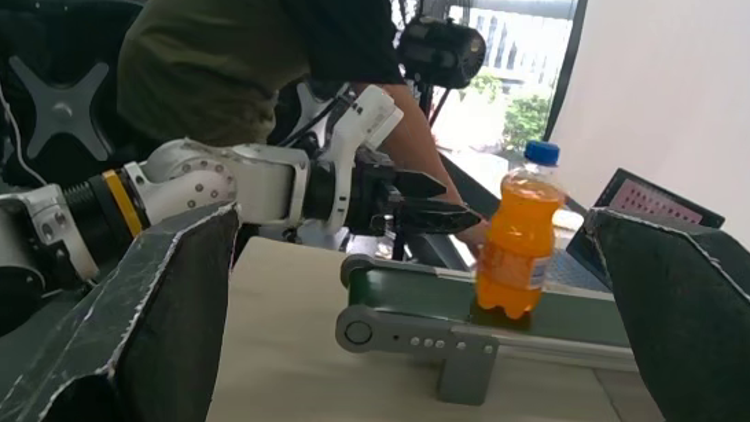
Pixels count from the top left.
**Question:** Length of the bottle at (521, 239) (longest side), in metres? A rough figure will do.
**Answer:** 0.15 m

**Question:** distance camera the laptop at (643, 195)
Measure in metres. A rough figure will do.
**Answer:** 1.02 m

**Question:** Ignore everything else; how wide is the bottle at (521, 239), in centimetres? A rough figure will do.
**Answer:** 5 cm

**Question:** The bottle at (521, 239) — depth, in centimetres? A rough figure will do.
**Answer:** 43 cm

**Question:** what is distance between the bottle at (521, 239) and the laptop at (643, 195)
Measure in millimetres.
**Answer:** 709 mm

